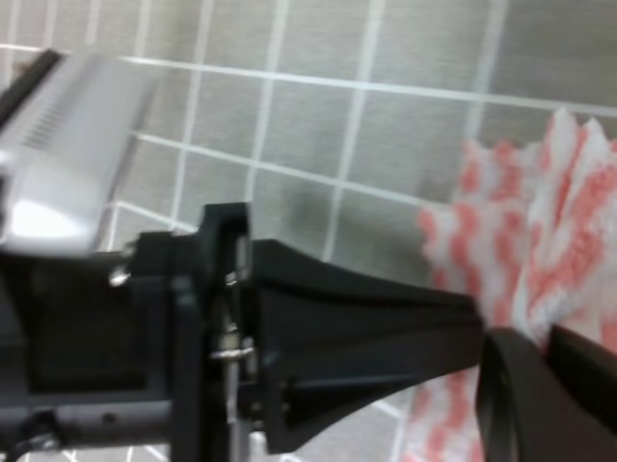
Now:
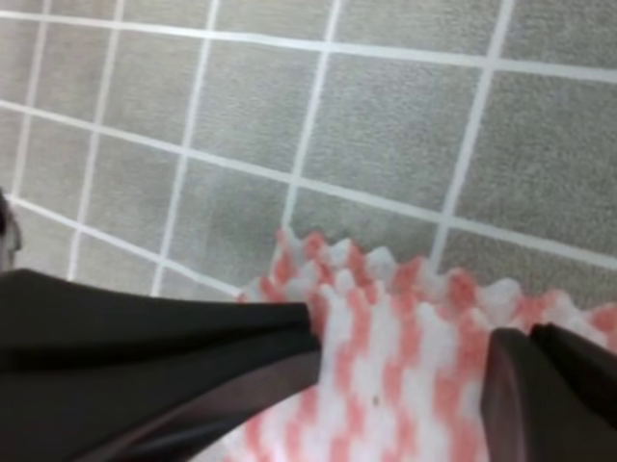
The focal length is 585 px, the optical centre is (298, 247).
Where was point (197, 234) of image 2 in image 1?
[378, 156]
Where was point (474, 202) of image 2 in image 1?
out of view
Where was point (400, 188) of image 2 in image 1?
[593, 92]
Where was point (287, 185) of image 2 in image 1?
[474, 102]
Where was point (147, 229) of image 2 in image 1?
[326, 158]
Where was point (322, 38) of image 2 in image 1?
out of view
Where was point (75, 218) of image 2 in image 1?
[250, 156]
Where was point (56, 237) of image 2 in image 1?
[230, 175]
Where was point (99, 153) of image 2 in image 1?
[276, 96]
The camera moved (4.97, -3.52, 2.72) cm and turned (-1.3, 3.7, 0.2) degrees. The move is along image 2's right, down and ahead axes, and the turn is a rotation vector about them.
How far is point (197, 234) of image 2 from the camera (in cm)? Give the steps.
Same point in image 1: (378, 156)
Lens distortion: small
Without the rotation = (378, 156) rotated by (1.3, -3.7, -0.2) degrees = (340, 143)
Shift in x = 340 - 197 = 143 px
Pixels from centre = 340 - 298 = 42 px
Depth = (focal length * move right - pixels from centre * move ahead) / shift = (585 * 4.97 - 42 * 2.72) / 143 = (2907.45 - 114.24) / 143 = 2793.21 / 143 = 19.5 cm
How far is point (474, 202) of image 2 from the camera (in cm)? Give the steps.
Same point in image 1: out of view, so can't triangulate
Depth by eye ≈ 14.3 cm
